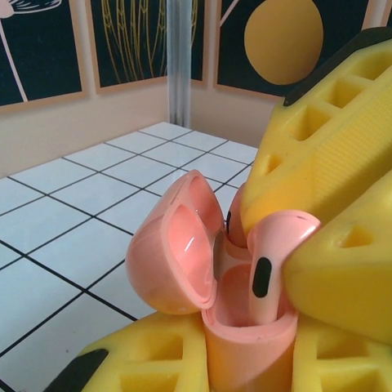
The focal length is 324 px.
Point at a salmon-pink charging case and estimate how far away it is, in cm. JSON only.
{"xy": [246, 344], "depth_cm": 6.2}
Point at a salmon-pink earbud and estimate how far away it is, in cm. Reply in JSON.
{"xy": [276, 257], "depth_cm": 6.3}
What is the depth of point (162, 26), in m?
0.733
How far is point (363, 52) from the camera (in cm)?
8.9
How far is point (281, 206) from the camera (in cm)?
7.8
